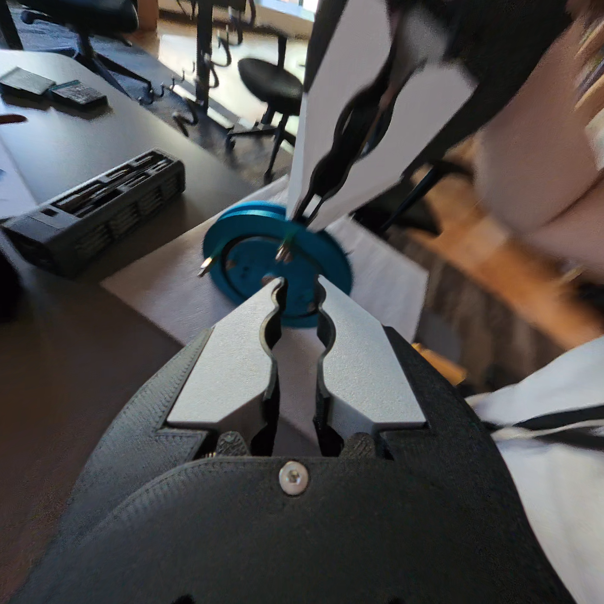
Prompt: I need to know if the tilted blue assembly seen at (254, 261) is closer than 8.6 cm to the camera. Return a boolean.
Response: false

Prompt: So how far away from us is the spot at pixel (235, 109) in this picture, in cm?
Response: It's about 212.3 cm away.

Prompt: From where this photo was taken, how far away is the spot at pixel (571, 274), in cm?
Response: Somewhere near 256.5 cm.

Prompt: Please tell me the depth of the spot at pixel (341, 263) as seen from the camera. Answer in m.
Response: Depth: 0.167 m.

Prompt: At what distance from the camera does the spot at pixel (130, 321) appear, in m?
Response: It's roughly 0.206 m from the lens.

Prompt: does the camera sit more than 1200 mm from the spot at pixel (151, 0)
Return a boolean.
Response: true

